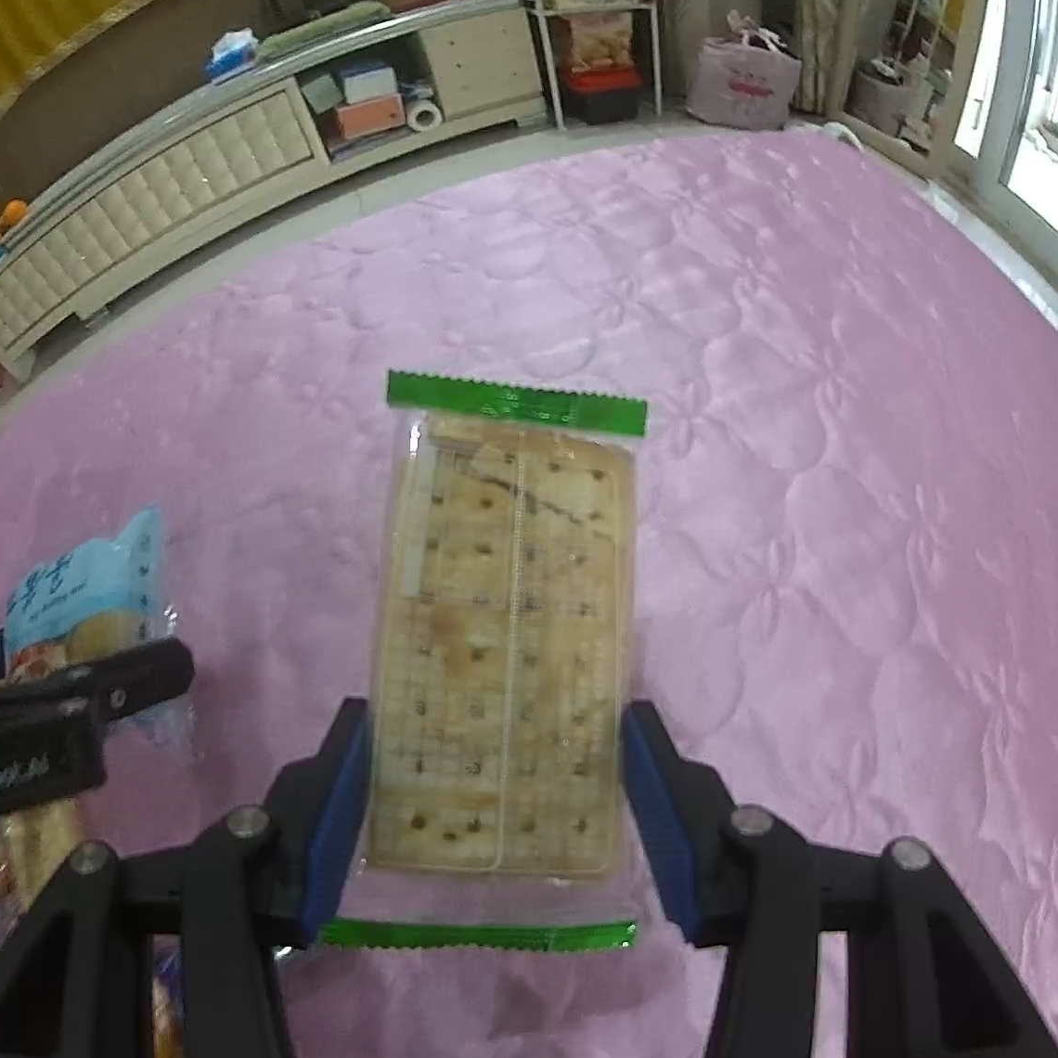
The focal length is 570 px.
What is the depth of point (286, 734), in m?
0.182
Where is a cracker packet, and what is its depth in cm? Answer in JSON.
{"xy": [496, 820], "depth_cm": 10.5}
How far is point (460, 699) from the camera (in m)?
0.114
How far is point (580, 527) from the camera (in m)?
0.131
